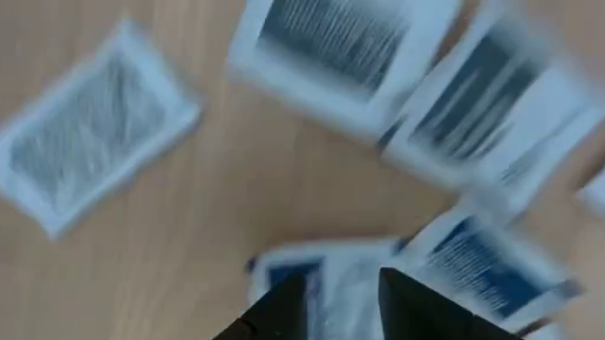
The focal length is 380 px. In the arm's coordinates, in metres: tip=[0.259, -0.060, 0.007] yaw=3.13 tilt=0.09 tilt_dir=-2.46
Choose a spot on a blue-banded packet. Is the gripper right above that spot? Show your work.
Blue-banded packet: at (340, 264)
Spot straight below the gripper: (333, 258)
Offset right in the picture ≈ 0.002 m
Offset up in the picture ≈ -0.002 m
Picture right, in the arm's axes = (cos(yaw), sin(yaw)) = (cos(3.13), sin(3.13)) = (-1.000, 0.012)
Picture up, in the arm's axes = (-sin(yaw), cos(yaw)) = (-0.012, -1.000)
Move = offset right * picture right + offset up * picture up = 0.002 * (-1.000, 0.012) + (-0.002) * (-0.012, -1.000) = (-0.002, 0.002) m
New position = tip + move = (0.259, -0.060) + (-0.002, 0.002) = (0.257, -0.058) m
Length of the move = sqrt((-0.002)^2 + 0.002^2) = 0.003 m
Lined up (within 0.02 m)? 0.003 < 0.02, so yes
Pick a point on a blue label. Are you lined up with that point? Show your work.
Blue label: at (464, 257)
Spot straight below the gripper: (333, 258)
Offset right in the picture ≈ 0.044 m
Offset up in the picture ≈ 0.000 m
Picture right, in the arm's axes = (cos(yaw), sin(yaw)) = (cos(3.13), sin(3.13)) = (-1.000, 0.012)
Picture up, in the arm's axes = (-sin(yaw), cos(yaw)) = (-0.012, -1.000)
Move = offset right * picture right + offset up * picture up = 0.044 * (-1.000, 0.012) + 0.000 * (-0.012, -1.000) = (-0.044, 0.001) m
New position = tip + move = (0.259, -0.060) + (-0.044, 0.001) = (0.215, -0.059) m
Length of the move = sqrt((-0.044)^2 + 0.001^2) = 0.044 m
Lined up (within 0.02 m)? 0.044 >= 0.02, so no
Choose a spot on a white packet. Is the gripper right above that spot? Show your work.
White packet: at (119, 110)
Spot straight below the gripper: (333, 258)
Offset right in the picture ≈ -0.063 m
Offset up in the picture ≈ 0.048 m
Picture right, in the arm's axes = (cos(yaw), sin(yaw)) = (cos(3.13), sin(3.13)) = (-1.000, 0.012)
Picture up, in the arm's axes = (-sin(yaw), cos(yaw)) = (-0.012, -1.000)
Move = offset right * picture right + offset up * picture up = -0.063 * (-1.000, 0.012) + 0.048 * (-0.012, -1.000) = (0.062, -0.049) m
New position = tip + move = (0.259, -0.060) + (0.062, -0.049) = (0.321, -0.109) m
Length of the move = sqrt(0.062^2 + (-0.049)^2) = 0.079 m
Lined up (within 0.02 m)? 0.079 >= 0.02, so no
